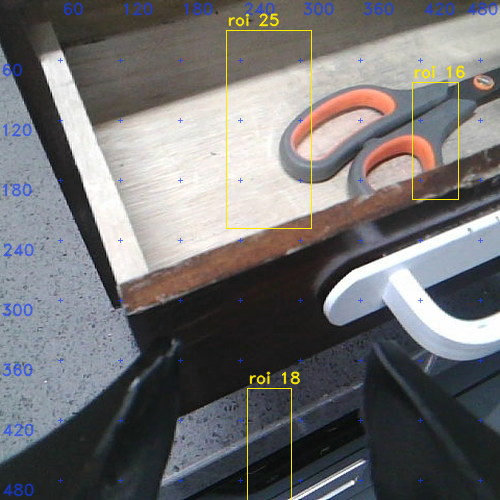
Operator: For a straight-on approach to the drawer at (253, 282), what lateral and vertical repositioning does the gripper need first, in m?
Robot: left by 0.004 metres; up by 0.012 metres
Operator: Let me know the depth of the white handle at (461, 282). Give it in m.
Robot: about 0.189 metres
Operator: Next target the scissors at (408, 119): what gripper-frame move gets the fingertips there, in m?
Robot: right by 0.073 metres; up by 0.031 metres; forward by 0.172 metres
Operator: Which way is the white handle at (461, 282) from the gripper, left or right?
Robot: right
